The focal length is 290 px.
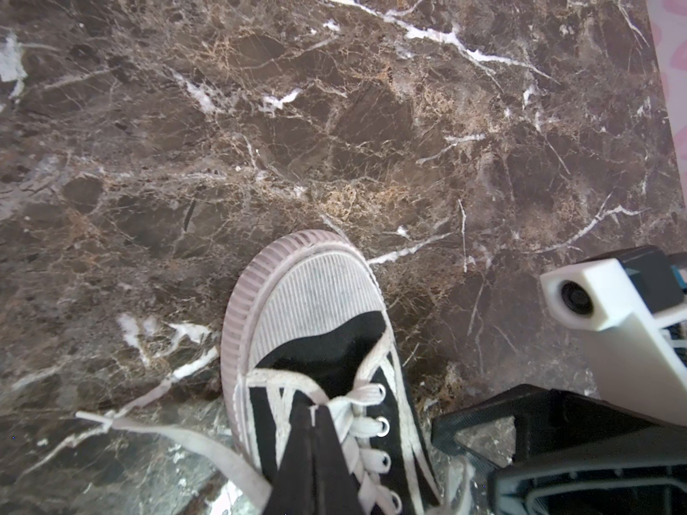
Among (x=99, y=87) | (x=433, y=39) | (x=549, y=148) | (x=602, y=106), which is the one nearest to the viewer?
(x=99, y=87)

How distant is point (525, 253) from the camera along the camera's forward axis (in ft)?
0.926

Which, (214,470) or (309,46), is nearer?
(214,470)

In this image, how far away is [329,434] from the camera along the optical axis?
78mm

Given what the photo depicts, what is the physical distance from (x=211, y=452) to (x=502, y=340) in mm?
234

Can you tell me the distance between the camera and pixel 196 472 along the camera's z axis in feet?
0.471

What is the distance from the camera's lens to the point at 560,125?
12.74 inches

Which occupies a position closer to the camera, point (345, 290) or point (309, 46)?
point (345, 290)

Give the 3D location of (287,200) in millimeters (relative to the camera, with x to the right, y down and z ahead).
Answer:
(-37, -34, 178)

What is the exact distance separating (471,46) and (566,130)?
13.9cm

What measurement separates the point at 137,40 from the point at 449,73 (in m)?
0.231

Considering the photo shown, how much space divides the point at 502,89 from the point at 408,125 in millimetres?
120

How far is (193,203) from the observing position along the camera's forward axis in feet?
0.499

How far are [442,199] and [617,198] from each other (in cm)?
26.1

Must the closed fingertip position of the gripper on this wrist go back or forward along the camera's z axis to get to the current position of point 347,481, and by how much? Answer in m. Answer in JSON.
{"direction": "back", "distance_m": 0.029}

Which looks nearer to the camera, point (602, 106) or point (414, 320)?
point (414, 320)

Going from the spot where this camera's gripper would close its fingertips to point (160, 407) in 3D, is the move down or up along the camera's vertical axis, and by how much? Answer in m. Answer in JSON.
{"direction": "down", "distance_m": 0.022}

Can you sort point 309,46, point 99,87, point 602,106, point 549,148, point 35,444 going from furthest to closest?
point 602,106
point 549,148
point 309,46
point 99,87
point 35,444

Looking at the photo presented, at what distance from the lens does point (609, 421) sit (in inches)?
6.56

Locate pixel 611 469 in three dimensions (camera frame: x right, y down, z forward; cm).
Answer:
(10.4, 7.8, 12.7)

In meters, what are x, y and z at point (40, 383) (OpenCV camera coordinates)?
(-0.139, 0.054, 0.116)

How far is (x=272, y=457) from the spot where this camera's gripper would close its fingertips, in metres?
0.050

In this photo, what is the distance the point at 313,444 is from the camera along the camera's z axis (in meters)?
0.074

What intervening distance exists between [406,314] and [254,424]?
0.417 ft

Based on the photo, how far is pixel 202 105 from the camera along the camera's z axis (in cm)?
15.8

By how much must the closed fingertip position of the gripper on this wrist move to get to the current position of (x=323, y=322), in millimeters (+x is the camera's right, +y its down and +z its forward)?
(2, -21, 49)

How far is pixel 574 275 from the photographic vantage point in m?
0.174
